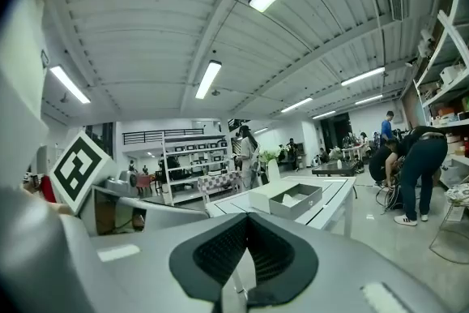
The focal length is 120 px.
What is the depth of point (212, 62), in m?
1.544
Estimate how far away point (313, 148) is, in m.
4.672
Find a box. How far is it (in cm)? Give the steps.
Position in the image: (266, 199)
Edges: (248, 193), (315, 204)
Apparent size = √((315 − 248)² + (204 − 193)²) = 68 px
Real size ≈ 29.3 cm
Depth = focal length × real size ÷ apparent size = 120 × 29.3 ÷ 68 = 51.7 cm
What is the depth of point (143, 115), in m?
2.928
